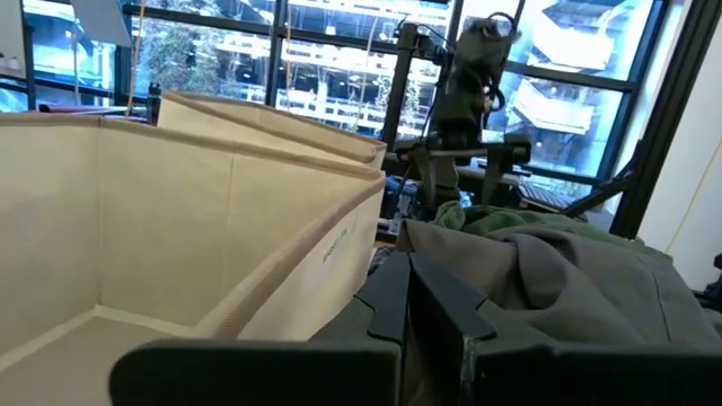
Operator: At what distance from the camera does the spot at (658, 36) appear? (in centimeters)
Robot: Depth: 251.0 centimeters.
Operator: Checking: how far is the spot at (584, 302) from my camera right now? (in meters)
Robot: Somewhere near 0.180 meters.
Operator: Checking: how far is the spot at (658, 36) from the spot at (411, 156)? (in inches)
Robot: It comes to 118.3 inches.
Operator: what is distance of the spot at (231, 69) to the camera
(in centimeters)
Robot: Approximately 320.6 centimeters.
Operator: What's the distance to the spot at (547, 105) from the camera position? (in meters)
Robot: 2.854 meters.
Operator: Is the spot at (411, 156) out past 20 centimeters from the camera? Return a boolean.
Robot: true
